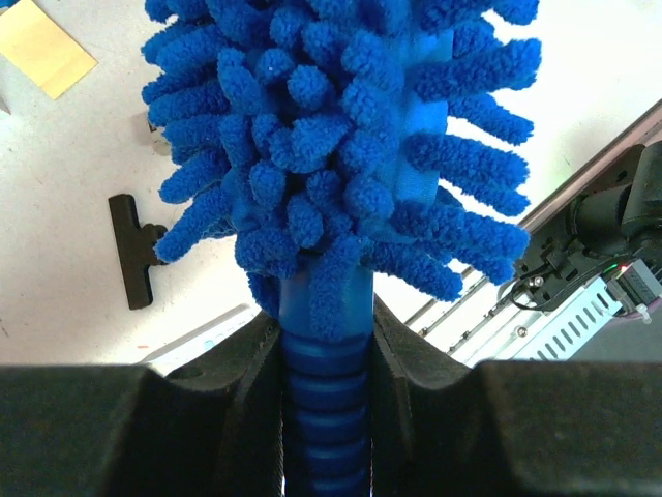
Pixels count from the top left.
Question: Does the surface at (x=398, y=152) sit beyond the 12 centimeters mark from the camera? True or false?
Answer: false

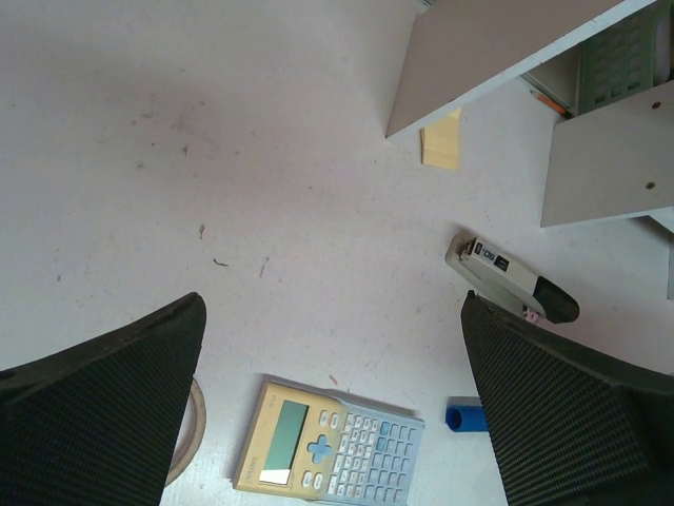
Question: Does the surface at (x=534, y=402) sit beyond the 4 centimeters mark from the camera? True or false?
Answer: true

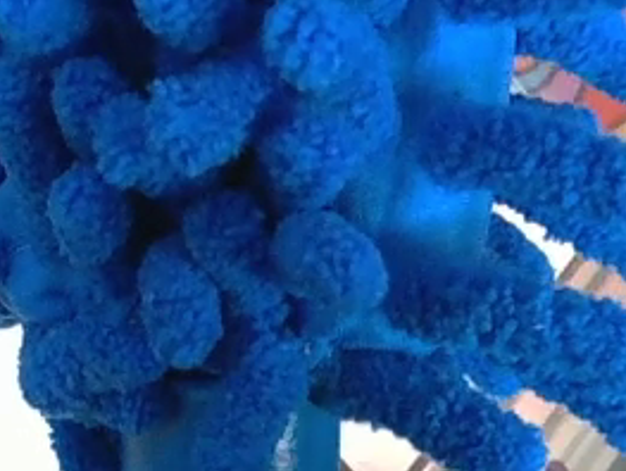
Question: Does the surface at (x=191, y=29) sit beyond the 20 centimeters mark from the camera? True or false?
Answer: false

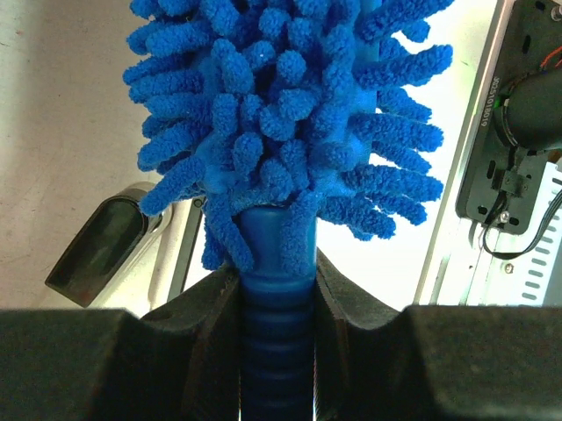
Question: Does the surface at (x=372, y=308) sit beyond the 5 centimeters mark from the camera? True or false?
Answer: true

